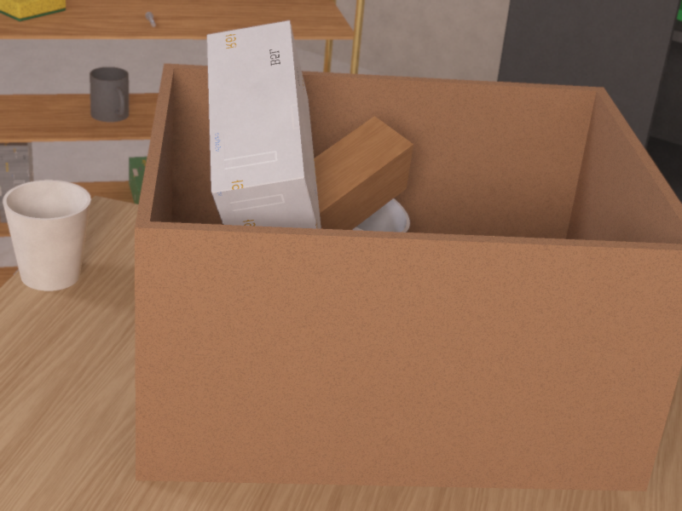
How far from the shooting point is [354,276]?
32.12 inches

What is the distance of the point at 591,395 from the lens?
0.88 metres

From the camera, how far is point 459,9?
3.73 metres

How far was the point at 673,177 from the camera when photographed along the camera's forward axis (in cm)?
206.9

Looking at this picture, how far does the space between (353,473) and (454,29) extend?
9.909 feet

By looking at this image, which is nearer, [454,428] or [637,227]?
[454,428]

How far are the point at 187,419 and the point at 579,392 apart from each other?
0.958ft

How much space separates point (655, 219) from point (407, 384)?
0.771 feet

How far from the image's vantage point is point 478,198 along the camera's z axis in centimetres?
112.2

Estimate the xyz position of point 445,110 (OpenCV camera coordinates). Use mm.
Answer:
(95, -132, 1074)

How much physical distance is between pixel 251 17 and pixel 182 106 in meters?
1.42

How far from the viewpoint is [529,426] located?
0.89 m

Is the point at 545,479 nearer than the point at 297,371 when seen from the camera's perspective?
No

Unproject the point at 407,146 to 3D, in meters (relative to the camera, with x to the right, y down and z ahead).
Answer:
(0.056, -0.091, 0.983)

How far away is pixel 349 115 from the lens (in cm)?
107.0

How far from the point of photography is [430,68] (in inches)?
152.58

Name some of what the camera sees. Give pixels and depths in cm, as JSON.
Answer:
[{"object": "cup", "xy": [48, 238], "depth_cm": 107.5}]
